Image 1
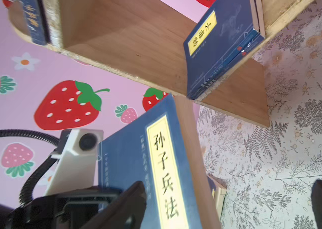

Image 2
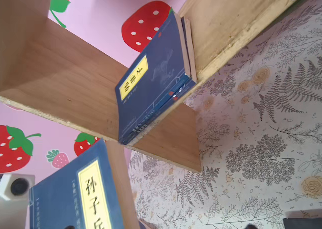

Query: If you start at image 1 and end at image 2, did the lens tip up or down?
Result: Up.
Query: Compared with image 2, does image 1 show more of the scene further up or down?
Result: Down.
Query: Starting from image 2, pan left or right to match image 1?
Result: Left.
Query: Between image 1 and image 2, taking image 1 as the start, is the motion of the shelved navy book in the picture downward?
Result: Yes.
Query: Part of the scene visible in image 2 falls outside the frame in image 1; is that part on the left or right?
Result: Right.
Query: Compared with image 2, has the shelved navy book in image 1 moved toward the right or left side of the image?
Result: Right.
